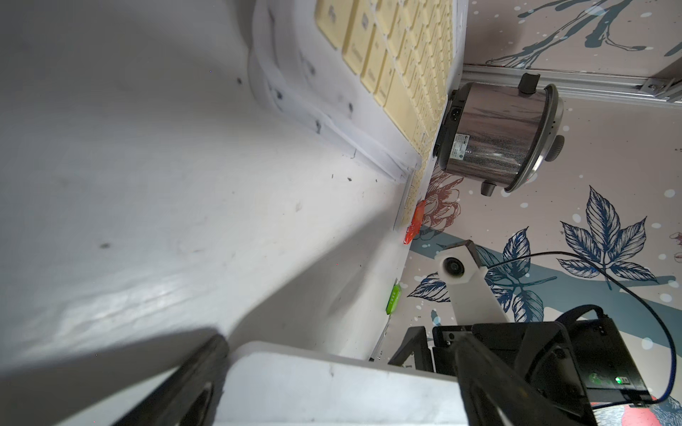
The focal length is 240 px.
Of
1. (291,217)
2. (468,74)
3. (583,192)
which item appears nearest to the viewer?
(291,217)

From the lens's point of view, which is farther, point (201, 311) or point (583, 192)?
point (583, 192)

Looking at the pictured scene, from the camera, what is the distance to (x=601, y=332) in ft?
0.687

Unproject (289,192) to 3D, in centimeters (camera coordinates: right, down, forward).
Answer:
(-2.2, -0.7, 10.5)

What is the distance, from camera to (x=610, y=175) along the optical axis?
55.9 centimetres

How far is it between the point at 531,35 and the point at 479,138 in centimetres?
25.1

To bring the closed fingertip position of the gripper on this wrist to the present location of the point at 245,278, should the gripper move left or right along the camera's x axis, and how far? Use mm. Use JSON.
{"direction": "left", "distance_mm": 38}

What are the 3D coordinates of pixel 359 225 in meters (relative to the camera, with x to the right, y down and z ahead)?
(0.018, 0.014, 0.211)

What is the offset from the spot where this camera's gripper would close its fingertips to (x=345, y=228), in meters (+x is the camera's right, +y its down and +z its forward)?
(0.004, -0.036, 0.085)

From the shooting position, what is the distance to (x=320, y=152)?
11.8 centimetres

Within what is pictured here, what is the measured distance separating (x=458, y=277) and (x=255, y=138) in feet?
0.780

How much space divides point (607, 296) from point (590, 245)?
0.369 ft

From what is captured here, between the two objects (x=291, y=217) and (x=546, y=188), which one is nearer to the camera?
(x=291, y=217)

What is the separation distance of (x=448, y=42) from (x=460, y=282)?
0.683 feet

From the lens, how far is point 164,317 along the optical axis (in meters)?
0.070

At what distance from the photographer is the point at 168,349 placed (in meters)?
0.074

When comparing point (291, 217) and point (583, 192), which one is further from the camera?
point (583, 192)

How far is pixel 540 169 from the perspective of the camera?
0.617 metres

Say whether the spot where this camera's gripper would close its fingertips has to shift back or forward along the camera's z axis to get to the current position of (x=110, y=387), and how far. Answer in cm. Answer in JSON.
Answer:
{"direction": "back", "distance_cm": 3.3}

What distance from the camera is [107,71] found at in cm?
4.5

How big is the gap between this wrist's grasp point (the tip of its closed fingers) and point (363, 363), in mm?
39

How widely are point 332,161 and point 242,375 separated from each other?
98 millimetres

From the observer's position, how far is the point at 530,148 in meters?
0.431

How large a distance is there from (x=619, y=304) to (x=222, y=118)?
0.863 meters

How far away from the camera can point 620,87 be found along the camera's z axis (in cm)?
54.3

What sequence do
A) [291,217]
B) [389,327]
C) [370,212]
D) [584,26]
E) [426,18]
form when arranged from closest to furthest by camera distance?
[291,217]
[426,18]
[370,212]
[584,26]
[389,327]

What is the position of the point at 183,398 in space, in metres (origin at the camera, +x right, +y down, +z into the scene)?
(-0.045, 0.051, 0.068)
